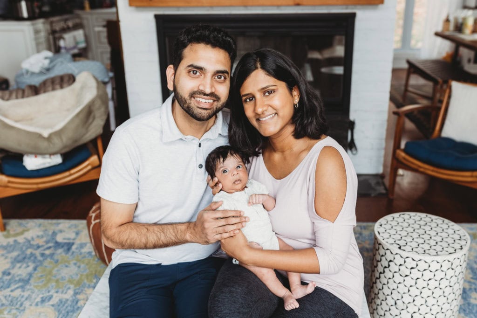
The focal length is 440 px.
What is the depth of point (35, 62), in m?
4.246
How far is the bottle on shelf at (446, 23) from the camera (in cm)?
585.2
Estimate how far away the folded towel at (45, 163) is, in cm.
278.5
